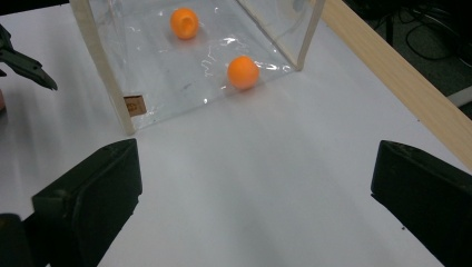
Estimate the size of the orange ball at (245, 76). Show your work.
Real size ≈ 4.0 cm
Opposite edges: (231, 62), (254, 84)
Size in pixels = √((254 - 231)² + (84 - 62)²) = 32 px
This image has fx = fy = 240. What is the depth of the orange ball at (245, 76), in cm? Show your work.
Depth = focal length · real size / size in pixels = 240 · 4.0 / 32 = 30.0 cm
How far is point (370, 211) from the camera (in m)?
0.259
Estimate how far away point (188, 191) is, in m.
0.255
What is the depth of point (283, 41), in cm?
36.3
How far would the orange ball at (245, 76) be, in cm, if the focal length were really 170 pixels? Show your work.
Depth = focal length · real size / size in pixels = 170 · 4.0 / 32 = 21.2 cm
